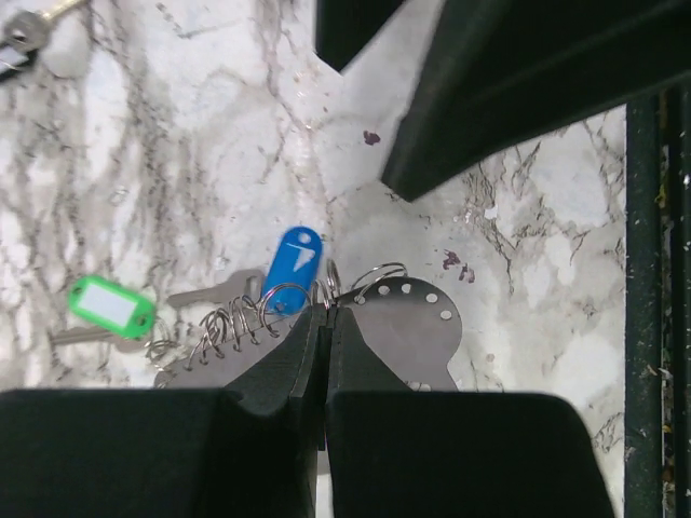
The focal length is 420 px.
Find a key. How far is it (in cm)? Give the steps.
Location: (245, 281)
Edges: (173, 294), (263, 283)
Apparent span = √((263 - 173)² + (294 - 283)²) = 91 px
Physical span ≈ 4.8 cm
Distance from the camera = focal length × physical span / apparent span = 420 × 4.8 / 91 = 22.2 cm
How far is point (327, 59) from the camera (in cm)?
15.2
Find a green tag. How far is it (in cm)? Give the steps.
Location: (97, 299)
Edges: (102, 327), (121, 287)
Apparent span = √((121 - 102)² + (327 - 287)²) = 44 px
Physical span ≈ 2.3 cm
Distance from the camera = focal length × physical span / apparent span = 420 × 2.3 / 44 = 22.0 cm
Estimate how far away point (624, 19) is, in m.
0.085
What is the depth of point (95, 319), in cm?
22.2
